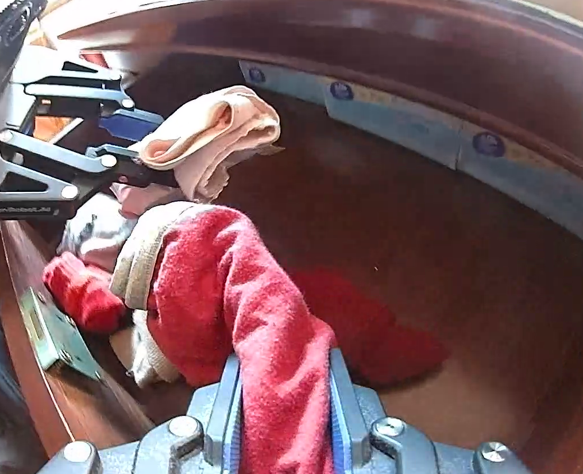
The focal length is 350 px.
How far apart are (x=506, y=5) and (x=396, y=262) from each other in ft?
0.52

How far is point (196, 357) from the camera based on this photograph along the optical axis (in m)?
0.12

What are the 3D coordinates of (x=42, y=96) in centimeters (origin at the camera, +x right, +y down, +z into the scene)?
(-14.1, -8.5, 15.6)

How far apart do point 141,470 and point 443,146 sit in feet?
0.85

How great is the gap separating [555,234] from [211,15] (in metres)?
0.26

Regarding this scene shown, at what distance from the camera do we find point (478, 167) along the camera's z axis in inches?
8.93

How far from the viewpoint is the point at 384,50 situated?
0.13 meters

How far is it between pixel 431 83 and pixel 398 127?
0.459 feet

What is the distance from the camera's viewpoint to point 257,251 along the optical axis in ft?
0.39

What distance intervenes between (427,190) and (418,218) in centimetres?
2.8

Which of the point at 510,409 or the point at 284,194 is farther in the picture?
the point at 284,194

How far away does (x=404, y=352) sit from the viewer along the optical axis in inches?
6.49

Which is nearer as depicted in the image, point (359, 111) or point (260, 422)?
point (260, 422)

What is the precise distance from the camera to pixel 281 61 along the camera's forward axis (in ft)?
0.60

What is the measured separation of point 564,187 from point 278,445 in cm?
21.8

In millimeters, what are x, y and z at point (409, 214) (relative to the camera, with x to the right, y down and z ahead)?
(79, -16, 231)

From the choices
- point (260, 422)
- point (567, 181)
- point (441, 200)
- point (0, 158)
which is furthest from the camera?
point (441, 200)

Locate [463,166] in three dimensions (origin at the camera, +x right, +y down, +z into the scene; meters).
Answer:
(0.126, -0.054, 0.237)

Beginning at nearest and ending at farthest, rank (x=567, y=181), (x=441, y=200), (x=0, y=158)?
(x=0, y=158) < (x=567, y=181) < (x=441, y=200)

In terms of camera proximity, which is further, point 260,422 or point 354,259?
point 354,259

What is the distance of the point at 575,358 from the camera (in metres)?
0.14

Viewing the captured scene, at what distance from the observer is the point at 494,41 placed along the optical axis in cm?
9.2

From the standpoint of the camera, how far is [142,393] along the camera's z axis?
0.590ft
